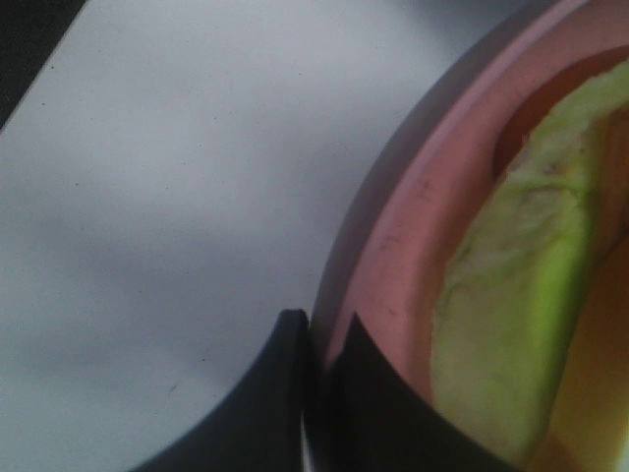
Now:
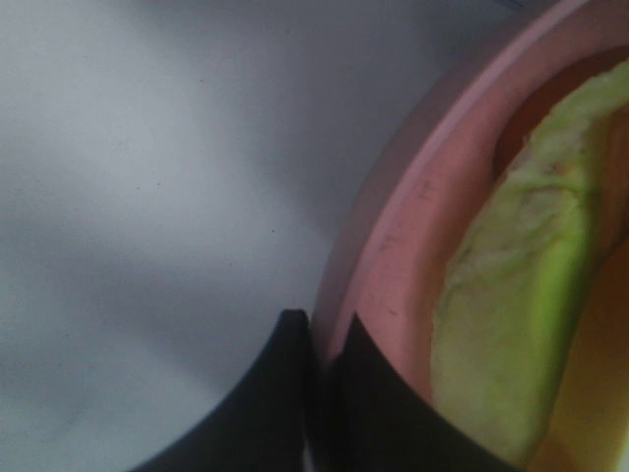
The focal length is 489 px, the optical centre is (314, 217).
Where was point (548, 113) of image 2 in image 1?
moved
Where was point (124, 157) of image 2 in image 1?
[397, 117]
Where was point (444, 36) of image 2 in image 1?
out of view
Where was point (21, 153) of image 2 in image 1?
[335, 121]
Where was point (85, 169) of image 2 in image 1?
[373, 129]
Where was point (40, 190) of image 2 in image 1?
[346, 148]
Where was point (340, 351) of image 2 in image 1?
on the gripper
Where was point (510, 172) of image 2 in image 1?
moved
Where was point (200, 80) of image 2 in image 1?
[450, 46]
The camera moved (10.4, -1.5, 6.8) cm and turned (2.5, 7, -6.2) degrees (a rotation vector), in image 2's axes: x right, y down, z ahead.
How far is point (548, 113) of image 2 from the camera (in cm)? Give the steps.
In image 1: it moved, so can't triangulate
Depth ~ 12.0 cm
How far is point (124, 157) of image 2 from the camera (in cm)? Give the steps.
In image 1: (397, 117)
Lens distortion: small
Corrected for the turn = (397, 117) rotated by (-2.5, -7, 6.2) degrees = (345, 146)
Shift in x = 345 - 124 = 221 px
Pixels from centre = 345 - 314 = 31 px
Depth = (focal length * move right - pixels from centre * move ahead) / shift = (489 * 10.4 - 31 * 6.8) / 221 = (5085.6 - 210.8) / 221 = 4874.8 / 221 = 22.1 cm
